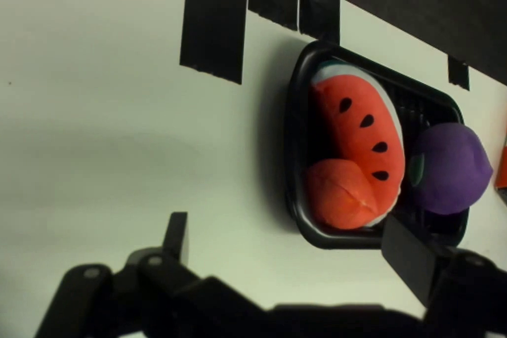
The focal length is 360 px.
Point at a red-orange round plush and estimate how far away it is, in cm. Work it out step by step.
Pixel: (336, 194)
Endpoints: (333, 159), (349, 229)
Apparent size = √((349 - 333)² + (229 - 159)²) = 72 px
True size ≈ 5.1 cm
Depth = focal length · true size / apparent size = 360 · 5.1 / 72 = 25.5 cm
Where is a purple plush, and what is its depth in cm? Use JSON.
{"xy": [450, 170], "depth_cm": 31.6}
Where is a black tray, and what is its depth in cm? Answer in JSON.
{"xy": [298, 148], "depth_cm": 24.7}
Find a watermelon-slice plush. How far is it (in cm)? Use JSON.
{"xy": [373, 129], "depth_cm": 25.9}
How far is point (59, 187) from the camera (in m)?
0.191
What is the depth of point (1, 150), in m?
0.178
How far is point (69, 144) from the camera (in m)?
0.195
